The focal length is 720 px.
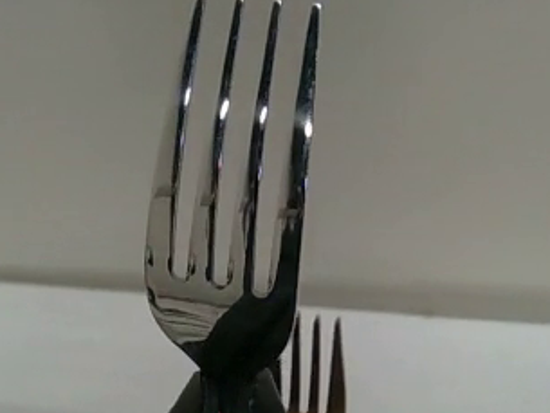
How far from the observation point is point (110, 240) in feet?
1.444

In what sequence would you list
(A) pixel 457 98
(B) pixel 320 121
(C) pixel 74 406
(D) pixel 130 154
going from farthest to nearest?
(C) pixel 74 406, (D) pixel 130 154, (B) pixel 320 121, (A) pixel 457 98

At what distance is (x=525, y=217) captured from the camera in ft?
1.234

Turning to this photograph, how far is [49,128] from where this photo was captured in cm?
37.4

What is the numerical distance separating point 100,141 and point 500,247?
0.736 feet

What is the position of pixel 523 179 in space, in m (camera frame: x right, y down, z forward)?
(0.122, -0.013, 0.356)

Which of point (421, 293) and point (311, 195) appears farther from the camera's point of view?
point (421, 293)

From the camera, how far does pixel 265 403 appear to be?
4.64 inches

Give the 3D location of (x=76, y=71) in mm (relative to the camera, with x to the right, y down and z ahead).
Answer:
(-93, -63, 342)

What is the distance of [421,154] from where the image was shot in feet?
1.158

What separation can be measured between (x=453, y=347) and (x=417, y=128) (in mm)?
151

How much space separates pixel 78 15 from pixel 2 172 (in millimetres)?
127

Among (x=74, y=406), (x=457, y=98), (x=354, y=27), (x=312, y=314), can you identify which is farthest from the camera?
(x=312, y=314)

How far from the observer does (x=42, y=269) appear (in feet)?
1.558

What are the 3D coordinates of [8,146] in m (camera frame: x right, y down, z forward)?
(-0.144, -0.032, 0.388)

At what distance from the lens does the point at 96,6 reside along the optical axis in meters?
0.314

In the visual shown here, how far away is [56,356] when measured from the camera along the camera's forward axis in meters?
0.440

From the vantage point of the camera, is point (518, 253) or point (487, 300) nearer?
point (518, 253)

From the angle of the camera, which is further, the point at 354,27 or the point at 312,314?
the point at 312,314

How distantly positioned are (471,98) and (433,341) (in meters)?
0.166

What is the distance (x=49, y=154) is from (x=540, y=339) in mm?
302

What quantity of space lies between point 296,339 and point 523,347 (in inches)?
5.32

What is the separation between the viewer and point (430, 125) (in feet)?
1.111
